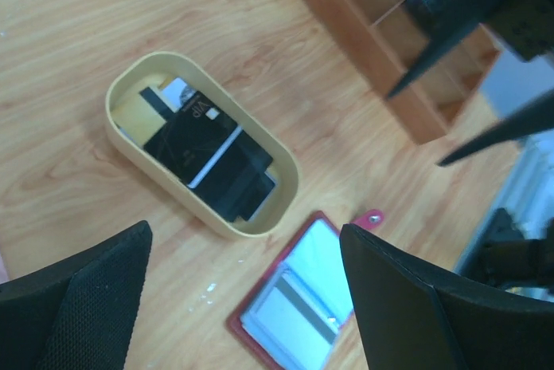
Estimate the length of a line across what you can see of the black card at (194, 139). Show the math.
True span ≈ 5.6 cm
Edges: (170, 119), (216, 158)
Span in the image = sqrt((216 - 170)^2 + (158 - 119)^2) = 60 px
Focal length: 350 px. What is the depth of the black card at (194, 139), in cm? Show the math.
Distance from the camera = focal length * true span / span in the image = 350 * 5.6 / 60 = 32.7 cm
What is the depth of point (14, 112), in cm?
28.4
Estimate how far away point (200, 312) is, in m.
0.310
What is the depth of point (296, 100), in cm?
41.6
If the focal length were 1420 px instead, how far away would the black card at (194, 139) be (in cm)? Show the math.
Distance from the camera = focal length * true span / span in the image = 1420 * 5.6 / 60 = 132.5 cm
